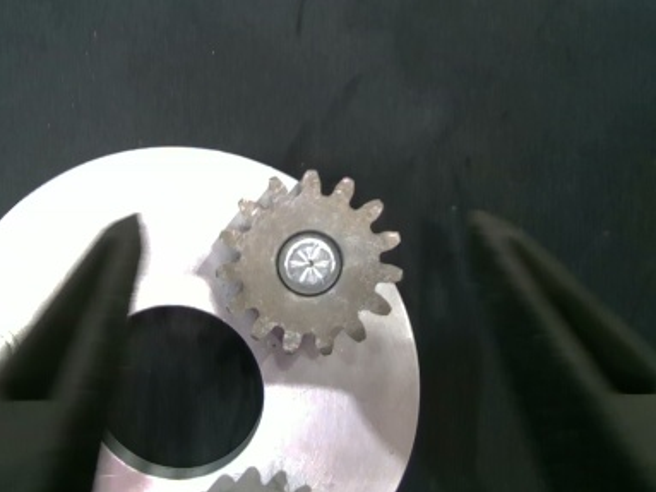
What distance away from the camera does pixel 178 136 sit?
0.504 feet

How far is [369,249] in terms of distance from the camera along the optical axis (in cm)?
11.8

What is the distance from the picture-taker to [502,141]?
162 millimetres

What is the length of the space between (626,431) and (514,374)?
2.9 centimetres

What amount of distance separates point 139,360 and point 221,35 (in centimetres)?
9.6

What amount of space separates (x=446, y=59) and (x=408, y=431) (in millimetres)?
104

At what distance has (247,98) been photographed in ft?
0.507

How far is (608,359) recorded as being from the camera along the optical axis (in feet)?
0.303

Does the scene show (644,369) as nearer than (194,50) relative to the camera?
Yes

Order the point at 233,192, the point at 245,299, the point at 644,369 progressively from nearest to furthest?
the point at 644,369, the point at 245,299, the point at 233,192

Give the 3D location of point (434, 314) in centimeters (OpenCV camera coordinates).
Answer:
(3.0, 2.0, 16.4)

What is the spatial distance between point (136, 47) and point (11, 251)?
0.067 metres

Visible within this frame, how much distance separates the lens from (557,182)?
164 mm

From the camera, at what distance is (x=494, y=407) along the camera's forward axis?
16.7 centimetres

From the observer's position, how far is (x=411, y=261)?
162mm

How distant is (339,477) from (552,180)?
4.03 inches

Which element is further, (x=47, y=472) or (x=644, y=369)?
(x=644, y=369)

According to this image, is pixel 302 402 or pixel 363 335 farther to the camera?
pixel 302 402

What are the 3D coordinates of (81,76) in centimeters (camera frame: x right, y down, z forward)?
(-7.0, -4.8, 15.0)

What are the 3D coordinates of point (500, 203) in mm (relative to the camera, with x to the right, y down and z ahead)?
(47, -12, 163)

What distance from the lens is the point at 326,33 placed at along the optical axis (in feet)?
0.510

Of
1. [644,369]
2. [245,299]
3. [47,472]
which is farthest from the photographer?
[245,299]

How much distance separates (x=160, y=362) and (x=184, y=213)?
0.145 feet
